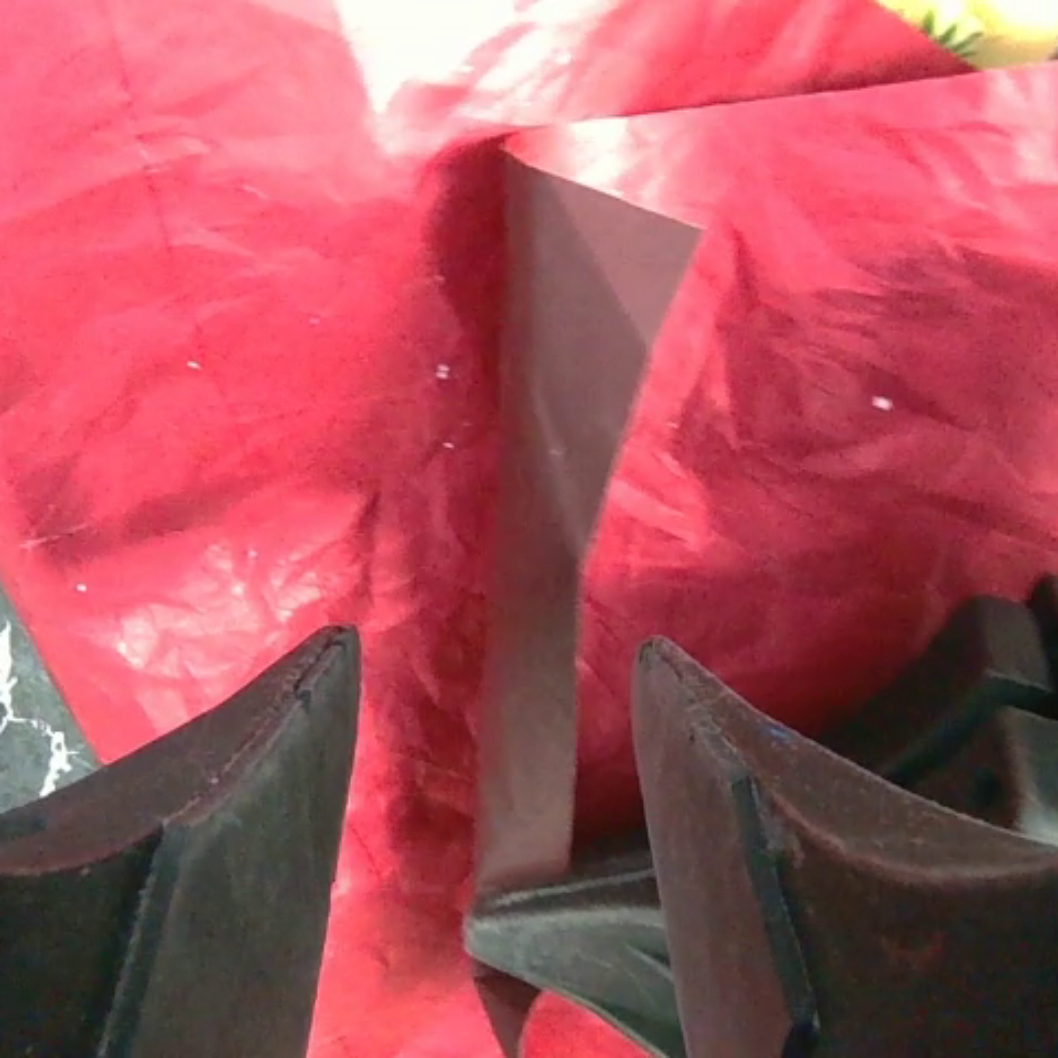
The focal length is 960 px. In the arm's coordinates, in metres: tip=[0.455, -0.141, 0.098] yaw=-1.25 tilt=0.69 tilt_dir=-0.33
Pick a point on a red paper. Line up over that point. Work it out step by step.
Red paper: at (162, 192)
Going straight down, the gripper lands at: (388, 556)
Gap right in the image: about -0.038 m
Gap up in the image: about 0.067 m
Image right, in the arm's axes = (cos(yaw), sin(yaw)) = (cos(-1.25), sin(-1.25)) = (0.315, -0.949)
Image up, in the arm's axes = (-sin(yaw), cos(yaw)) = (0.949, 0.315)
Move = gap right * image right + gap up * image up = -0.038 * (0.315, -0.949) + 0.067 * (0.949, 0.315) = (0.052, 0.057) m
New position = tip + move = (0.455, -0.141) + (0.052, 0.057) = (0.507, -0.084) m
Length of the move = sqrt(0.052^2 + 0.057^2) = 0.077 m
Already lined up (within 0.02 m)? 0.077 >= 0.02, so no
